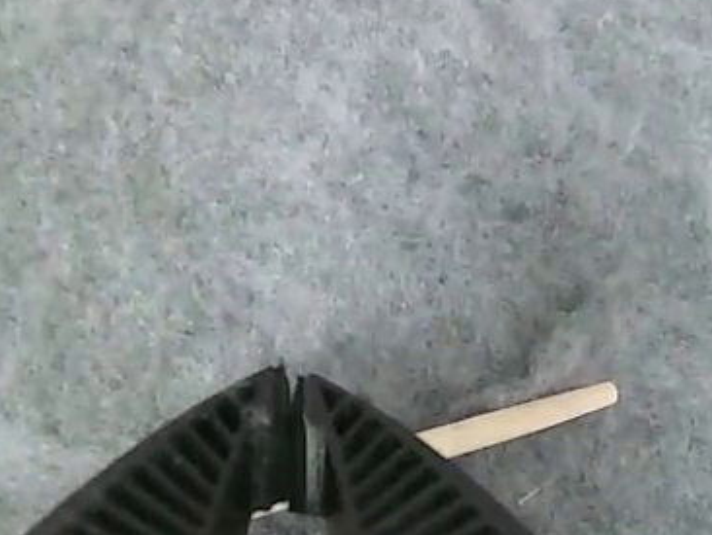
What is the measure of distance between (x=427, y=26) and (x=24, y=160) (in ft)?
0.264

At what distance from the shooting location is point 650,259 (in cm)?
17.9

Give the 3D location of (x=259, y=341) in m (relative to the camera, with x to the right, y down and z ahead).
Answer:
(-0.017, 0.013, 0.154)

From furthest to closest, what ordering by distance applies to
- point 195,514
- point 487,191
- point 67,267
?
point 487,191 → point 67,267 → point 195,514

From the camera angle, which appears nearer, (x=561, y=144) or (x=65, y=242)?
(x=65, y=242)

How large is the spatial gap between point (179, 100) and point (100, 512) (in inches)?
3.27

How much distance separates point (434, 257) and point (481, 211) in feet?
0.045

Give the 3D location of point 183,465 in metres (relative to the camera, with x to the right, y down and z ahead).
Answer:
(-0.021, 0.024, 0.106)

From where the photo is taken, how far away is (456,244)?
168mm

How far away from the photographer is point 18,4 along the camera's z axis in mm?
152

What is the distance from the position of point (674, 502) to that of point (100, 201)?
0.392 ft

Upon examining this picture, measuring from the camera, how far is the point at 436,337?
0.535 ft

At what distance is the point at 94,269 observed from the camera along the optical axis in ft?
0.485

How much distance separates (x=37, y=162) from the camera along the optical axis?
148 mm

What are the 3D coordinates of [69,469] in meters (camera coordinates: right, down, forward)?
(-0.046, 0.032, 0.141)

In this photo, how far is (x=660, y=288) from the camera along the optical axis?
0.178 m

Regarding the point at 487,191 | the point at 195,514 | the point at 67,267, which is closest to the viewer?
the point at 195,514

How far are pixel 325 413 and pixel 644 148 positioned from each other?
0.326ft

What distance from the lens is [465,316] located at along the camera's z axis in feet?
0.543

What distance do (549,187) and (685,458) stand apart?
0.058 metres

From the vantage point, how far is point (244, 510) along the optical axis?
11.3cm

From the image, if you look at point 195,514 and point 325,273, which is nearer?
point 195,514
